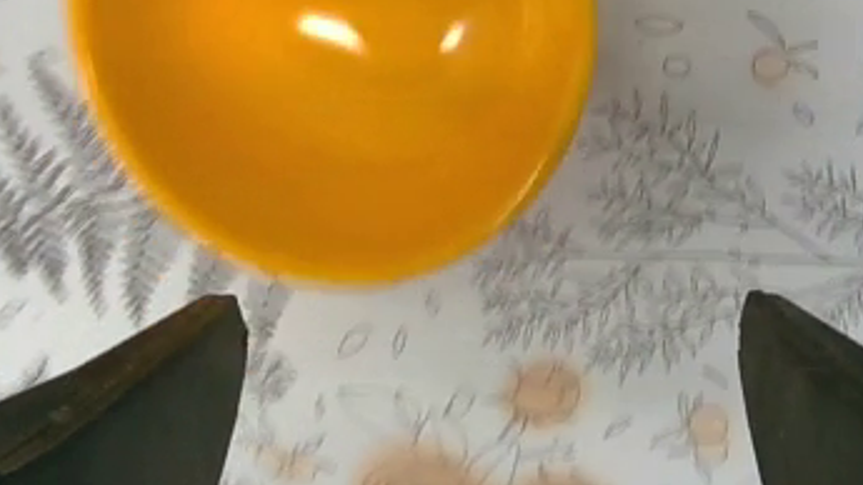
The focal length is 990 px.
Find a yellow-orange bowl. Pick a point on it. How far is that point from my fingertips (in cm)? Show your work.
Where the fingertips would meet: pixel (489, 317), depth ≈ 14.9 cm
Yellow-orange bowl: pixel (326, 1), depth ≈ 23.8 cm
Ahead = object depth - fingertip depth = 23.8 - 14.9 = 8.9 cm
Right of the fingertips ≈ -4.0 cm
Down from the fingertips ≈ -6.5 cm
Straight-line distance = sqrt(ahead^2 + right^2 + down^2) = sqrt(8.9^2 + (-4.0)^2 + (-6.5)^2) = 11.7 cm
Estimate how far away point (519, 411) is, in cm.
27.3
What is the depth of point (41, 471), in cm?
8.5
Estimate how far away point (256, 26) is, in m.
0.237
